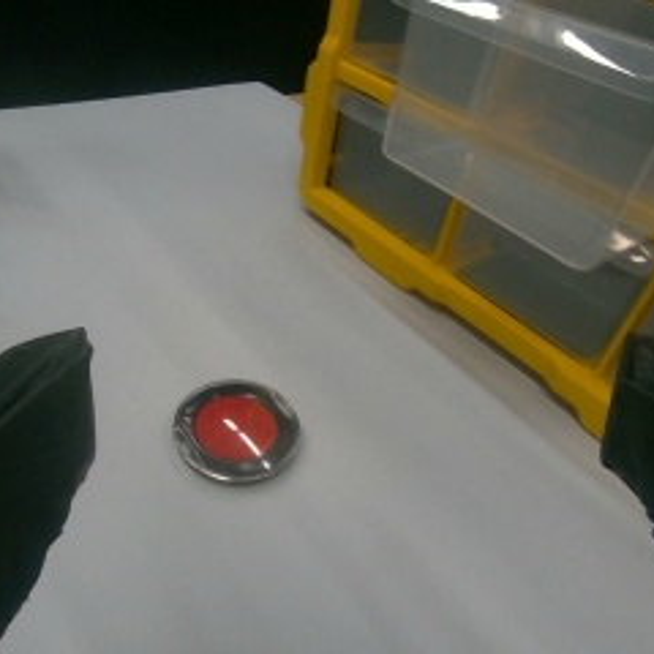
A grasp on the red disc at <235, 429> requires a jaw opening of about 3.9 cm.
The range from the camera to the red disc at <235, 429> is 28.6 cm.
